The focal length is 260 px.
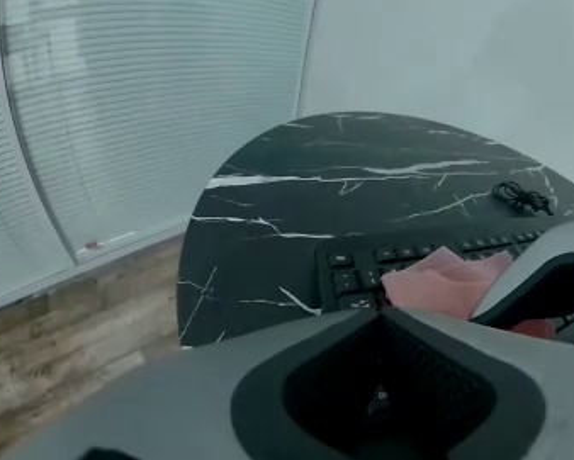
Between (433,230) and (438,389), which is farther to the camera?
(433,230)

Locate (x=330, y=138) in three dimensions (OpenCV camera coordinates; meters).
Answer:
(0.066, -0.151, 0.406)

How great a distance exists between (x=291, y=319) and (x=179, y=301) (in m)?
0.081

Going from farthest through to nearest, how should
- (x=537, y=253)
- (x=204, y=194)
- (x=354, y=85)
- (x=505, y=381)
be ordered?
(x=354, y=85)
(x=204, y=194)
(x=537, y=253)
(x=505, y=381)

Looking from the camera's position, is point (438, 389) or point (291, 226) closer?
point (438, 389)

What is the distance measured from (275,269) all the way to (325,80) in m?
1.037

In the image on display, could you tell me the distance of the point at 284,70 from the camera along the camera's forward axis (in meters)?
0.984

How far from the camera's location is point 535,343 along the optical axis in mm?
48

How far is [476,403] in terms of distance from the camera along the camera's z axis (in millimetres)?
48

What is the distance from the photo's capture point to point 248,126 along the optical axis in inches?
42.38

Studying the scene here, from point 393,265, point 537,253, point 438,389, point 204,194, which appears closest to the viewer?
point 438,389

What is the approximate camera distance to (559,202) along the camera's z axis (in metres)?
0.295

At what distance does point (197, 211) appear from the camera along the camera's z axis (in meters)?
0.263

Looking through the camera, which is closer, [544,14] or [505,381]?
[505,381]

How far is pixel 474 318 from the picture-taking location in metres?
0.133

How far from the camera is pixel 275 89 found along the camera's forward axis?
1.024 metres

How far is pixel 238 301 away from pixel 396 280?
0.114 m

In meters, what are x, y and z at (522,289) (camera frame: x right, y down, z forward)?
(0.132, 0.044, 0.110)

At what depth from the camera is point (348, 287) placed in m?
0.178

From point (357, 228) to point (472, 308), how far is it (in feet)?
0.446

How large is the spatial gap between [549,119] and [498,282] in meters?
0.808

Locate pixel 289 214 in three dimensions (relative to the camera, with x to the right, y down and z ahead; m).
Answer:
(0.002, -0.015, 0.265)

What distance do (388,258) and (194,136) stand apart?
3.183ft
